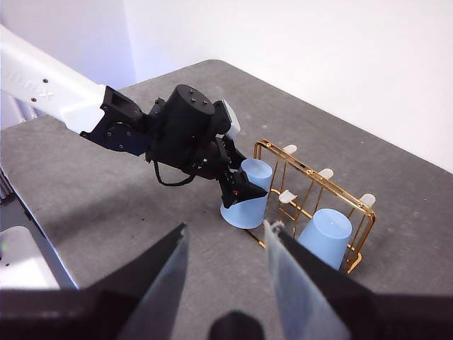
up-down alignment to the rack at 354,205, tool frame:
down: 142 millimetres
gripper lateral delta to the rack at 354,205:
right: 175 millimetres
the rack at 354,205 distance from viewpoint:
457 millimetres
